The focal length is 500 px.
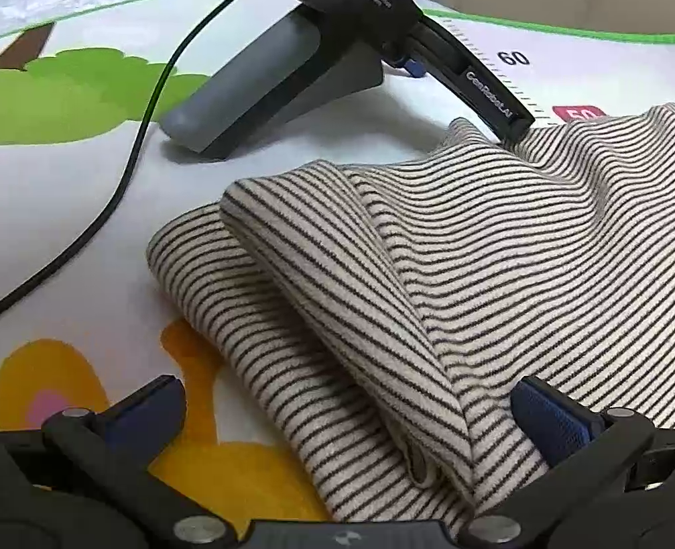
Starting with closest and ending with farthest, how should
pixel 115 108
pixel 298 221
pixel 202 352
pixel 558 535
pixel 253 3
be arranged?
pixel 558 535 → pixel 298 221 → pixel 202 352 → pixel 115 108 → pixel 253 3

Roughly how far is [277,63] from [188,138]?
57 millimetres

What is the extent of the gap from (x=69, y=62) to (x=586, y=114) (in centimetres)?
39.4

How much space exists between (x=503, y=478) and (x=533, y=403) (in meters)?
0.022

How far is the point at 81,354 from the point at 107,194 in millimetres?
85

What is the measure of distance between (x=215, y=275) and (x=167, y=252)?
20mm

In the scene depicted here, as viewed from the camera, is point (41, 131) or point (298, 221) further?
point (41, 131)

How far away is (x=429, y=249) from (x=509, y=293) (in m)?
0.034

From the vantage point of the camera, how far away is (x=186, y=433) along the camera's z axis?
0.140 metres

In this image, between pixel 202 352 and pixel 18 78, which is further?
pixel 18 78

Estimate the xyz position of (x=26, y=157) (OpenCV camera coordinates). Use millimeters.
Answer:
(-154, -58, 210)

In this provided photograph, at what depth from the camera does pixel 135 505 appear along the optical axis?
61 millimetres

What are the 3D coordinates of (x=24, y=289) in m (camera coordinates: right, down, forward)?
(-0.113, 0.006, 0.157)

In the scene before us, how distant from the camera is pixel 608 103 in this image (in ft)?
1.209

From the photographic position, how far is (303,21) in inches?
9.05

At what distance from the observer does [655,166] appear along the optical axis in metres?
0.243

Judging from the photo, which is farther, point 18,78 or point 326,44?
point 18,78

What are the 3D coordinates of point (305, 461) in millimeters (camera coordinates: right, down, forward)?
(-9, 51, 131)

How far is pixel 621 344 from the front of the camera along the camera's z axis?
0.544 feet

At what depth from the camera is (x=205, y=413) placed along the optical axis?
0.481 feet

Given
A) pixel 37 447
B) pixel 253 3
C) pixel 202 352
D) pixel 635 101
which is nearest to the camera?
pixel 37 447

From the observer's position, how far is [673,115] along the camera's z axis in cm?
25.5

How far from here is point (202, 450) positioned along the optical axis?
0.137 m
